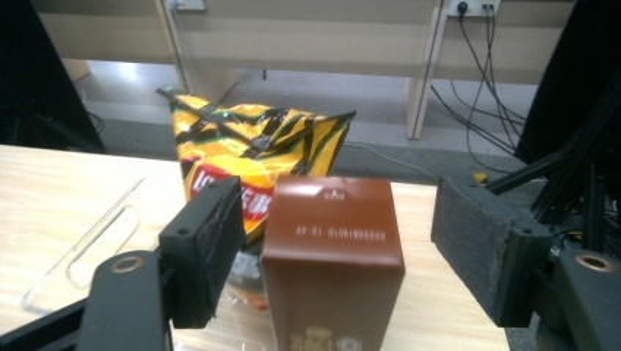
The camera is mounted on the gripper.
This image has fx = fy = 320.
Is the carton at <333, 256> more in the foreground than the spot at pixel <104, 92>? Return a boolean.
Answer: true
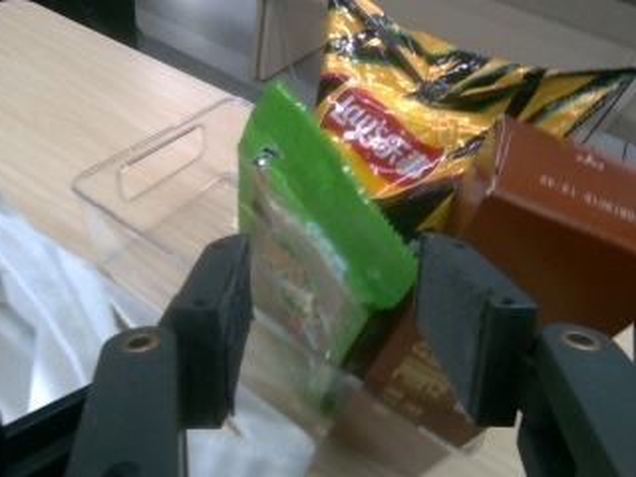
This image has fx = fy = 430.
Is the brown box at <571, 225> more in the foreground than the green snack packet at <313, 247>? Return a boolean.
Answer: true
